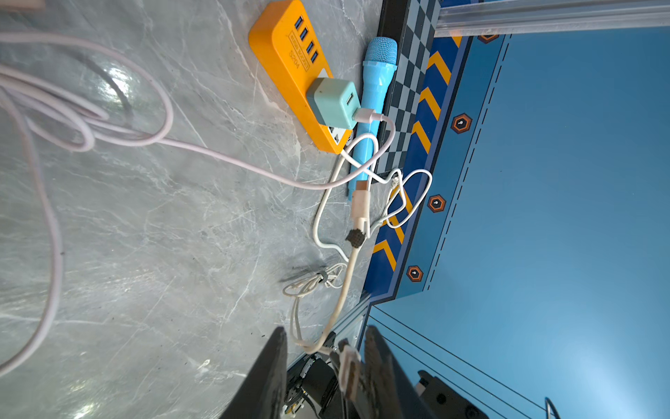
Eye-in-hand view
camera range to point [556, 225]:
50.5 cm
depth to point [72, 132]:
13.8 cm
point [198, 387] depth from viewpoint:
27.7 cm
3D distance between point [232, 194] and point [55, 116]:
13.0 cm
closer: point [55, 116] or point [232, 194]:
point [55, 116]
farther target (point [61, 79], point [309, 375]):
point [309, 375]
